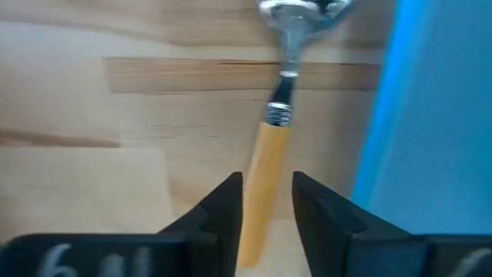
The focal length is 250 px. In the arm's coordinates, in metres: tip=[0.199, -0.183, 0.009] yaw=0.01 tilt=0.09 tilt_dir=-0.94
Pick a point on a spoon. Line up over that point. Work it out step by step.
Spoon: at (268, 146)
Spot straight below the gripper: (266, 163)
Offset right in the image ≈ 0.001 m
Offset up in the image ≈ 0.009 m
Image right, in the arm's axes = (cos(yaw), sin(yaw)) = (cos(0.01), sin(0.01)) = (1.000, 0.010)
Image up, in the arm's axes = (-sin(yaw), cos(yaw)) = (-0.010, 1.000)
Move = offset right × image right + offset up × image up = 0.001 × (1.000, 0.010) + 0.009 × (-0.010, 1.000) = (0.001, 0.009) m
New position = tip + move = (0.199, -0.183) + (0.001, 0.009) = (0.200, -0.174) m
Length of the move = √(0.001² + 0.009²) = 0.009 m
Lined up already (within 0.02 m)? 0.009 < 0.02, so yes
